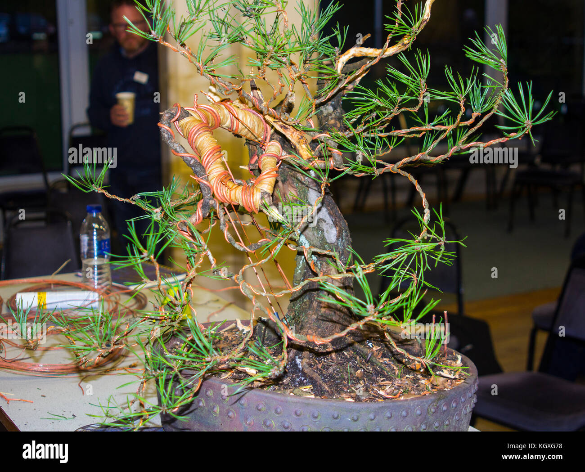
1. How far back from the lens is the eyeglasses?
About 13.2 ft from the camera.
2. What's the overall length of the plastic water bottle?
Approximately 0.8 ft.
3. Does the width of the thick tree trunk at pixel (320, 238) exceed 0.1 ft?
yep
4. Estimate the actual length of the eyeglasses.
0.5 ft, roughly.
5. How long is the bonsai pot please?
Best guess, 1.5 ft.
6. quick check: the plastic water bottle or the raffia wrapping closer to cam?
The raffia wrapping is closest.
